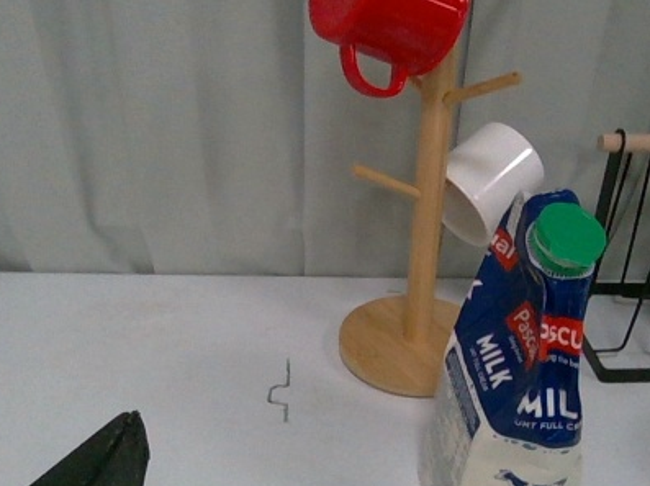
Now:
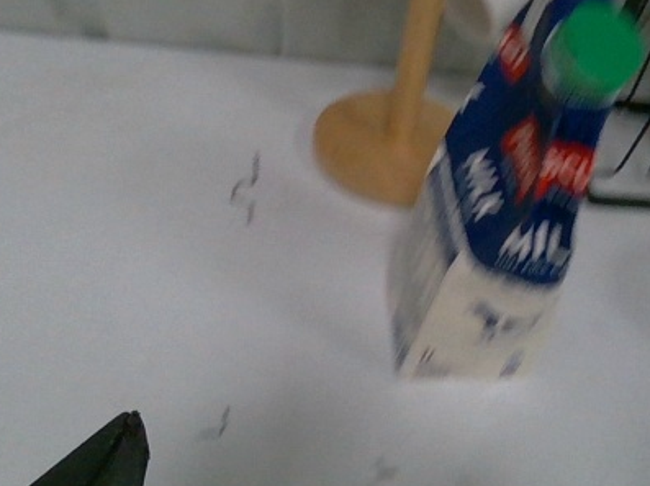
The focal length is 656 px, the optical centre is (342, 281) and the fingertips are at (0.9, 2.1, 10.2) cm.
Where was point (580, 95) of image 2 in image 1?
[561, 272]
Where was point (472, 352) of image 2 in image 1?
out of view
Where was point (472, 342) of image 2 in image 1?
out of view
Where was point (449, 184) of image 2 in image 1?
[463, 365]
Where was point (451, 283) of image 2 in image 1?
[476, 453]
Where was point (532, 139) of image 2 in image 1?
[530, 315]
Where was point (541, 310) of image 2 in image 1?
[566, 470]
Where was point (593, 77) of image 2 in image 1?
[568, 257]
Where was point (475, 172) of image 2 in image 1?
[486, 348]
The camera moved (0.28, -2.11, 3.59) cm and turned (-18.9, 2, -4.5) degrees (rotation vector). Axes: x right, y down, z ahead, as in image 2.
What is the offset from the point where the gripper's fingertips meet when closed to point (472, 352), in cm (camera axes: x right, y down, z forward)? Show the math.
Match in image 1: out of view, so can't triangulate
Estimated depth ≈ 33.8 cm
Right of the camera = (x - centre x) · depth / focal length = (472 - 342) · 33.8 / 656 = 6.7 cm
Down from the camera = (y - centre y) · depth / focal length = (352 - 281) · 33.8 / 656 = 3.7 cm
Offset = (right, down, depth) - fingertips = (6.7, 3.7, 33.8) - (0.9, 2.1, 10.2) = (5.8, 1.6, 23.6) cm
Between the fingers? no
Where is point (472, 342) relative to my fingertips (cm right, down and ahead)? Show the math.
Match in image 1: out of view, so can't triangulate
Estimated depth ≈ 32.8 cm
Right of the camera = (x - centre x) · depth / focal length = (472 - 342) · 32.8 / 656 = 6.5 cm
Down from the camera = (y - centre y) · depth / focal length = (342 - 281) · 32.8 / 656 = 3.0 cm
Offset = (right, down, depth) - fingertips = (6.5, 3.0, 32.8) - (0.9, 2.1, 10.2) = (5.6, 0.9, 22.6) cm
Between the fingers? no
